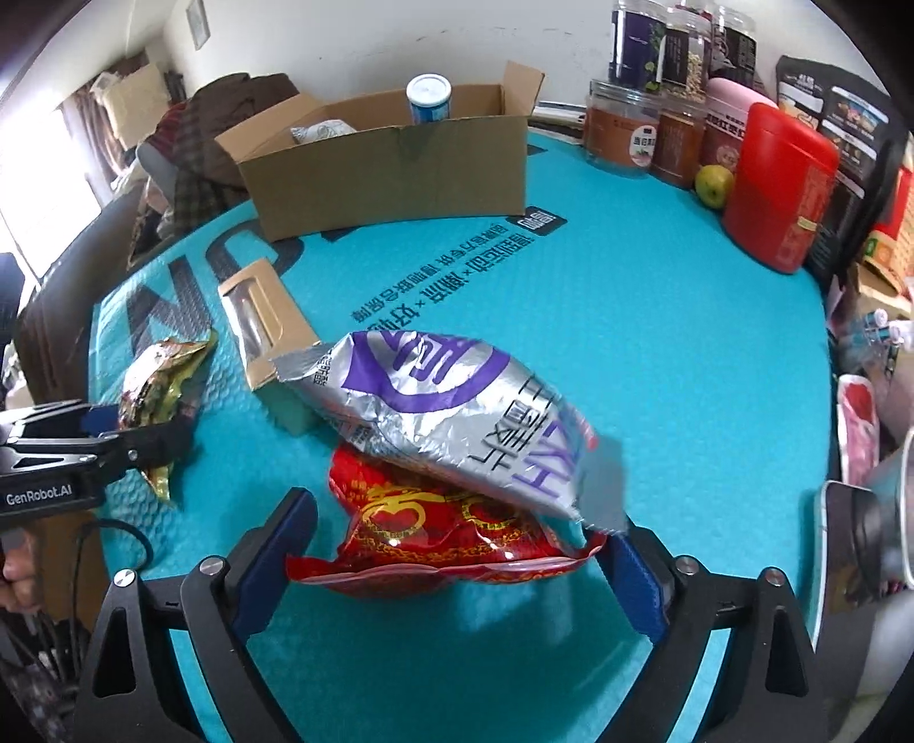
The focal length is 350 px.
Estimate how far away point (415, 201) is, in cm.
24.7
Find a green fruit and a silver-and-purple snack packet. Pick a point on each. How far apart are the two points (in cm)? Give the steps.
Green fruit: at (712, 182), depth ≈ 24.7 cm
Silver-and-purple snack packet: at (449, 408), depth ≈ 9.8 cm
Offset in the image plane ≈ 36.0 cm
Depth offset = 24.7 - 9.8 = 14.9 cm
Straight-line distance = √(offset in the image plane² + depth offset²) = √(36.0² + 14.9²) = 39.0 cm
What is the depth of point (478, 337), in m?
0.186
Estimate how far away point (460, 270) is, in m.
0.220
